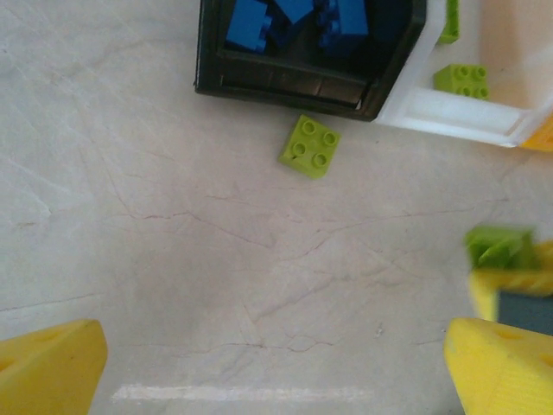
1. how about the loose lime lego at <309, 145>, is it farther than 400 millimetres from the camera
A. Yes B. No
B
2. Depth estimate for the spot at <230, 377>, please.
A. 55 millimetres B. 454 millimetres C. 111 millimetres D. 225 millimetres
D
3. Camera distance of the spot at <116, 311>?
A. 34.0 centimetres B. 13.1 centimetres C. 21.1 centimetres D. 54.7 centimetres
C
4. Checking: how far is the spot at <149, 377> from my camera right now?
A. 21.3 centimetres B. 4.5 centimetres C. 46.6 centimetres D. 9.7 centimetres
A
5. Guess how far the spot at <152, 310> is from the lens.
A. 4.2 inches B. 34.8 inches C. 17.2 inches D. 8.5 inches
D
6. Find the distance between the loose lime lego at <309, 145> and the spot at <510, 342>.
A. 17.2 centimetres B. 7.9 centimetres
A
